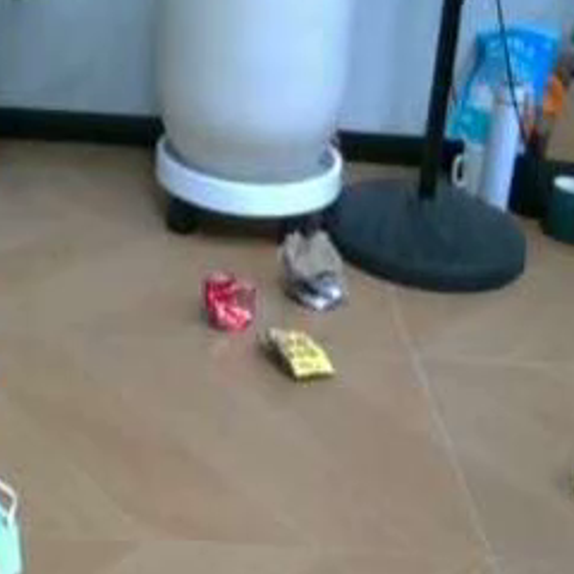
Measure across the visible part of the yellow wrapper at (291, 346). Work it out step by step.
Actual span: about 10.8 cm
Edge pixels: (272, 327), (321, 376)
Span in pixels = sqrt((321 - 272)^2 + (376 - 327)^2) = 69 px
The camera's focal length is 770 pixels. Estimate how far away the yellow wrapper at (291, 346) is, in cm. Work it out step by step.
Depth = focal length * actual span / span in pixels = 770 * 10.8 / 69 = 120.5 cm
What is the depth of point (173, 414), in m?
1.09
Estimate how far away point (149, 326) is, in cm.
127.5
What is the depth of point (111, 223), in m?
1.60
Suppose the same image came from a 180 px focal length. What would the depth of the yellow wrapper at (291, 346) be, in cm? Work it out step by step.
Depth = focal length * actual span / span in pixels = 180 * 10.8 / 69 = 28.2 cm
